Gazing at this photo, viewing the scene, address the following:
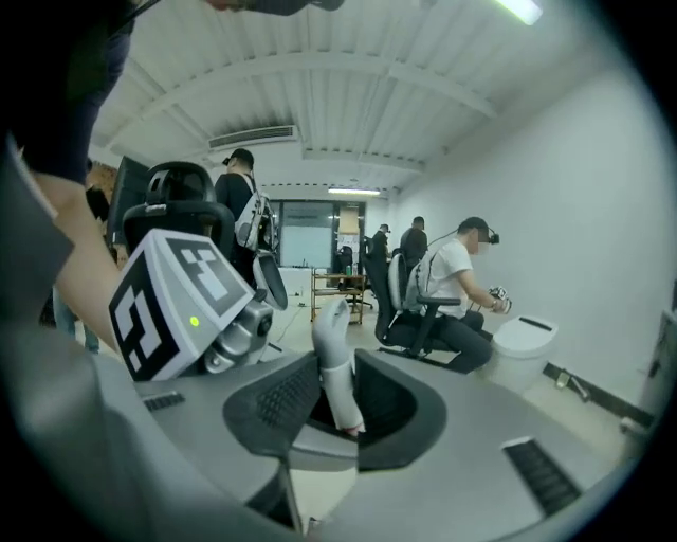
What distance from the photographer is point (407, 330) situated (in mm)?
953

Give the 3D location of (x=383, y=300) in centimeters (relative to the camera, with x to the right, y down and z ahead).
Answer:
(32.0, 21.6, 106.6)

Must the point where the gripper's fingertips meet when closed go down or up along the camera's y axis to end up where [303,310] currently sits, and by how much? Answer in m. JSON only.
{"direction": "down", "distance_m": 0.656}

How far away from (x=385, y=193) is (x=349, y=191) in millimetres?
1444

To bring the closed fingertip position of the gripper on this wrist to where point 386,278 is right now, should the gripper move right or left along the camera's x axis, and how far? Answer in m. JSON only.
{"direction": "right", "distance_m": 0.364}

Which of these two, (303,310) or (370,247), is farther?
(303,310)

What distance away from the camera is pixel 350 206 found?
4403 mm

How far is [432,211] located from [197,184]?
3273 mm

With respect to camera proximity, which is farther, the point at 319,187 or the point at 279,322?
the point at 319,187

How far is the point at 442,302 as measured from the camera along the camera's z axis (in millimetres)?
732

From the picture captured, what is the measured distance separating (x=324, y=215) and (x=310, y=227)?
525 millimetres

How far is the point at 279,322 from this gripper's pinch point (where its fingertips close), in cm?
226.8

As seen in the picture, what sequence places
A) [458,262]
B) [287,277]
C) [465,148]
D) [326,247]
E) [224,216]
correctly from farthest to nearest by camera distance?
[326,247], [287,277], [465,148], [458,262], [224,216]

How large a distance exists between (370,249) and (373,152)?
2594 millimetres

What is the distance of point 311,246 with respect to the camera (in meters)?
4.570

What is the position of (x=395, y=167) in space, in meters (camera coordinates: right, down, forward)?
(1.150, -2.003, 2.759)

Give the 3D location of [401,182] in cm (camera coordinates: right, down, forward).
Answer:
(166.9, -223.5, 368.8)

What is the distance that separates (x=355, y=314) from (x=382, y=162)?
9.300 feet

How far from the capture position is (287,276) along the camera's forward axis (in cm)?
380.8

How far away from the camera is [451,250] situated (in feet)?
2.650

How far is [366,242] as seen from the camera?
116.0 cm

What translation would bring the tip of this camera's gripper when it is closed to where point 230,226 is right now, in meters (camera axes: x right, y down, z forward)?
(-0.345, -0.194, 0.355)

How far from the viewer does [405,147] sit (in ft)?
7.702

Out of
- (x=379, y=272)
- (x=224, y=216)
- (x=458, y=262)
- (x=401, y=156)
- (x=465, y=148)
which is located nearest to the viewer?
(x=224, y=216)

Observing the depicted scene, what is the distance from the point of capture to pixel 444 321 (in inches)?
32.34

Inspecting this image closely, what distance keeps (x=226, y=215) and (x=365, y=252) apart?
0.887 m

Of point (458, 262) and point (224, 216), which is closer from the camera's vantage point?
point (224, 216)
